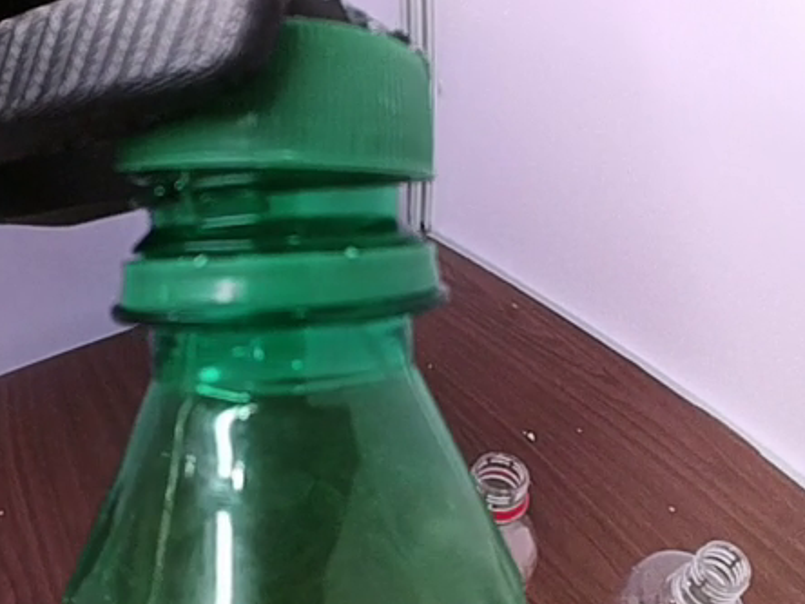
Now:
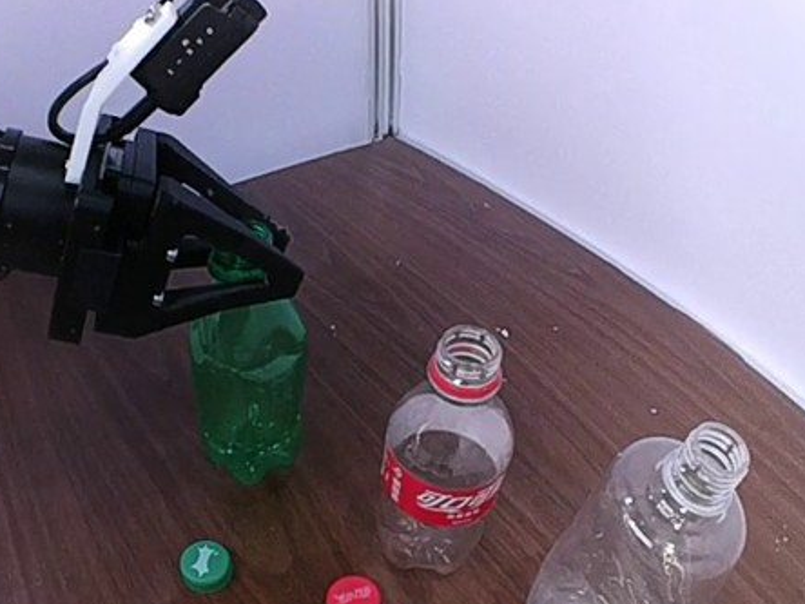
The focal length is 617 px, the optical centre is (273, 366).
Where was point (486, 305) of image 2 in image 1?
[514, 409]
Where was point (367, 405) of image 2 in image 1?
hidden
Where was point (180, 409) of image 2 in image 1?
hidden
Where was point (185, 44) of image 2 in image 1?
moved
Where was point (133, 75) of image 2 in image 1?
moved
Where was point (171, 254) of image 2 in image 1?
moved
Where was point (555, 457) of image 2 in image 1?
[577, 558]
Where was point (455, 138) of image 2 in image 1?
[485, 237]
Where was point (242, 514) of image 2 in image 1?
out of view
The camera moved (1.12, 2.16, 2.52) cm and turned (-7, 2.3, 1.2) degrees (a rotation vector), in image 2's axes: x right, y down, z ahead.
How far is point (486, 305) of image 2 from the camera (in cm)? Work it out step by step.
Same point in image 1: (514, 409)
Lens distortion: too large to triangulate
Depth by eye ≈ 50.6 cm
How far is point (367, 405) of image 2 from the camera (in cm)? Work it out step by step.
Same point in image 1: hidden, so can't triangulate
Depth by eye ≈ 43.4 cm
